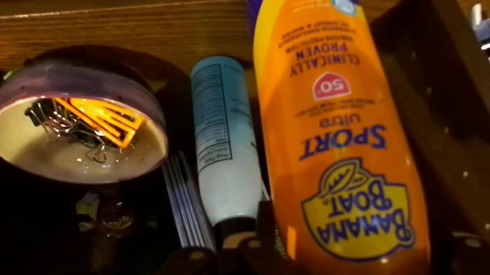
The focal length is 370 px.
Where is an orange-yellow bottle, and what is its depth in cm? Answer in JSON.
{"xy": [348, 199], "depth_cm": 12.7}
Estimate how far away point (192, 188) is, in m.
0.337
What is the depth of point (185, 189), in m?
0.340
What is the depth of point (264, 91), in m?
0.163
